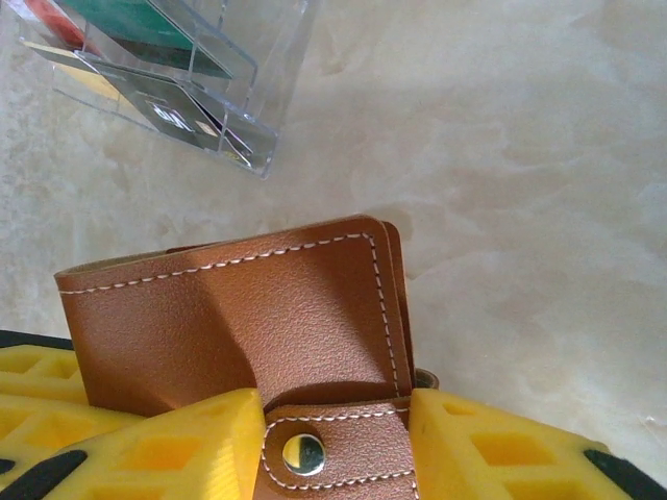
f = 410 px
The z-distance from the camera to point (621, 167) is 5 in.
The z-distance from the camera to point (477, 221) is 6 in.
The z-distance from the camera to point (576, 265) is 5 in.
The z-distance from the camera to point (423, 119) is 6 in.
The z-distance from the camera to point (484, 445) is 3 in.
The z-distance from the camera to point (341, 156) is 7 in.
